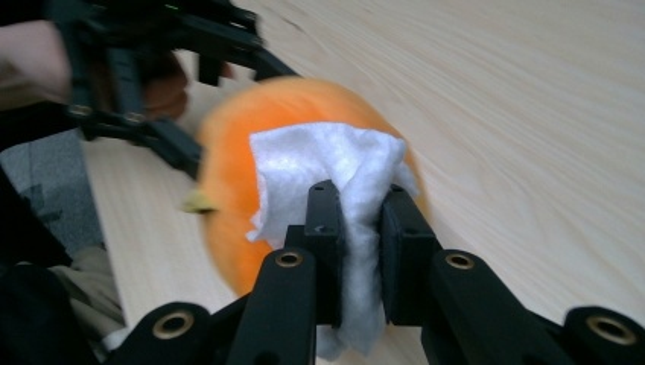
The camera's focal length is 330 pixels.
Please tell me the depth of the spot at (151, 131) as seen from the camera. 16.2 cm
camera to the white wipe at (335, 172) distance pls 10.0 cm
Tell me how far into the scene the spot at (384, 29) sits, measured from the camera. 36.3 cm
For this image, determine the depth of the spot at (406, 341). 17.4 cm
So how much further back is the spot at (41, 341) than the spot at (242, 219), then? 12.6 cm
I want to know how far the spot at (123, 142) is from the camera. 30.8 cm
